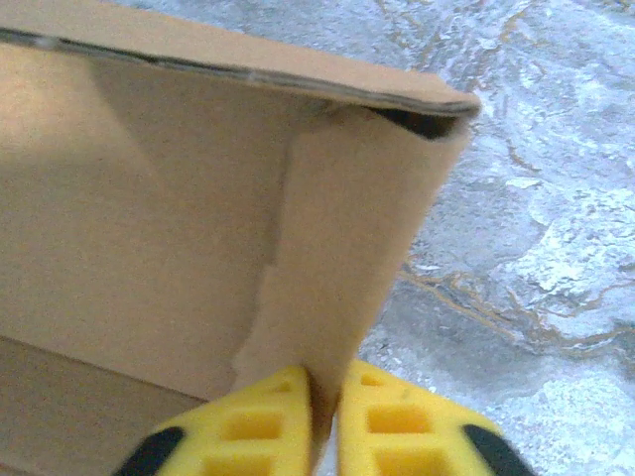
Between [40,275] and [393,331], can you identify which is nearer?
[40,275]

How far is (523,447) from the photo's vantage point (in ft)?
0.513

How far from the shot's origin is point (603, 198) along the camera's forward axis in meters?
0.171

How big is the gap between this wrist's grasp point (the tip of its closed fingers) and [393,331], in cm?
7.6

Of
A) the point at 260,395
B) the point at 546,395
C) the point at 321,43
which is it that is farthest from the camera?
the point at 321,43

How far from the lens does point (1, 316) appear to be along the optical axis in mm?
150

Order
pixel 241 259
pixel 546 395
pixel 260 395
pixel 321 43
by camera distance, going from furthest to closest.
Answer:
1. pixel 321 43
2. pixel 546 395
3. pixel 241 259
4. pixel 260 395

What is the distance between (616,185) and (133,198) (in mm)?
197

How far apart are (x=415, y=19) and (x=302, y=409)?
7.25 inches

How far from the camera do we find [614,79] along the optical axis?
180 mm

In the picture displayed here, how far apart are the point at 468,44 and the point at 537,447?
0.592 ft

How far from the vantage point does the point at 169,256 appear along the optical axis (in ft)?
0.397

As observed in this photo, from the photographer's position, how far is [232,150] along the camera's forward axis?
0.318ft

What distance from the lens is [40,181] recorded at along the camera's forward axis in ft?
0.371

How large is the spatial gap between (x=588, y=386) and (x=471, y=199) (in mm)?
91

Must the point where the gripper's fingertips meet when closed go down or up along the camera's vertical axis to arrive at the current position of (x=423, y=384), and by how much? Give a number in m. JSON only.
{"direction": "down", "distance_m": 0.025}

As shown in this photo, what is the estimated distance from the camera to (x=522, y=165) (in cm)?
17.4

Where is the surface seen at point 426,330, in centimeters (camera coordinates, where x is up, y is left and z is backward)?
(-3.9, -4.5, -16.3)

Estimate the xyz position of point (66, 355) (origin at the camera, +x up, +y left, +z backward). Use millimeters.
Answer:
(-48, 103, -157)

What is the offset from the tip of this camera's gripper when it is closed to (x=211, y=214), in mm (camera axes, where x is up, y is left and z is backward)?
(42, 31, -17)

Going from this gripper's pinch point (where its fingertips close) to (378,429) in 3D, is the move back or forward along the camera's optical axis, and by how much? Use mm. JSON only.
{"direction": "back", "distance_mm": 21}

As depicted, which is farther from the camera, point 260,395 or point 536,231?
point 536,231

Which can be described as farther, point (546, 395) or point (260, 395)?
point (546, 395)

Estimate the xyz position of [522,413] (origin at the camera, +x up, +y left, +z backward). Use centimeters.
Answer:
(-7.2, -8.4, -15.8)

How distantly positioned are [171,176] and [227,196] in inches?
0.64

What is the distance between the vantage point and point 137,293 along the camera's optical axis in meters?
0.132

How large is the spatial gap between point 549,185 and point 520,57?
63 millimetres
